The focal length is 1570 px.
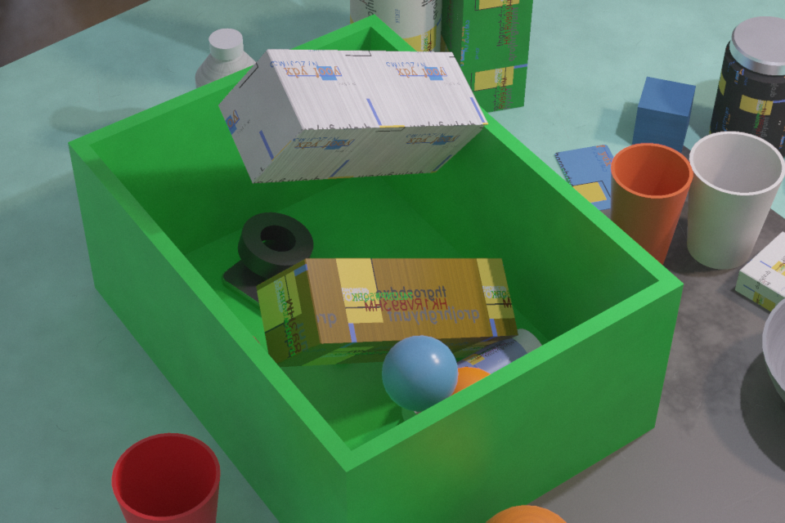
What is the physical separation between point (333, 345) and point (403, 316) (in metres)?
0.069

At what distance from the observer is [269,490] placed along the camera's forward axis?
1196 mm

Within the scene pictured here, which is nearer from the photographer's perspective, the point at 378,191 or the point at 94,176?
the point at 94,176

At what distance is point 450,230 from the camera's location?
1.406 metres

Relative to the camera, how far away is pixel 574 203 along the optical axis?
1214 mm

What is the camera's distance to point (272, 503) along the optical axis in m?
1.203

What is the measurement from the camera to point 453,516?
1.162 m

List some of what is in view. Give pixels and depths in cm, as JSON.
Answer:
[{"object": "box", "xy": [350, 113], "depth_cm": 118.1}]

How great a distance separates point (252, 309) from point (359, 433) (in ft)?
0.544

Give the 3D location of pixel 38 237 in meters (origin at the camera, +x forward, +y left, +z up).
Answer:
(1.426, 0.322, 0.022)

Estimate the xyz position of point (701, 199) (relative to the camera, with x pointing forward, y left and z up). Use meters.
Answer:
(1.350, -0.266, 0.053)

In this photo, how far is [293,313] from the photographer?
117.3 cm

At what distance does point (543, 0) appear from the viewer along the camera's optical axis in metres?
1.684

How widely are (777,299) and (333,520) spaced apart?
0.476m

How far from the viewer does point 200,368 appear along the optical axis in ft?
3.979

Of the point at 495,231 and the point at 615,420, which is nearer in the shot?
the point at 615,420

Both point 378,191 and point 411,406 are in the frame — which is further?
point 378,191

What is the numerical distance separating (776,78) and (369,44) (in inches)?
14.64
